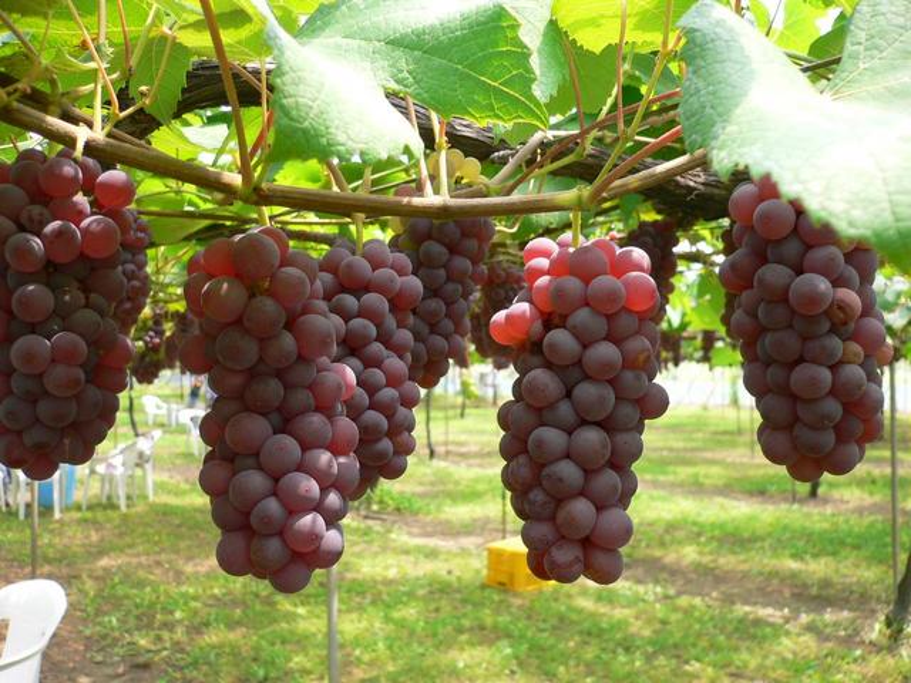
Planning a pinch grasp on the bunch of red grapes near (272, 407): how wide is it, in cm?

9.0 cm

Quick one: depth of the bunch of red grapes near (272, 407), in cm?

82.9 cm

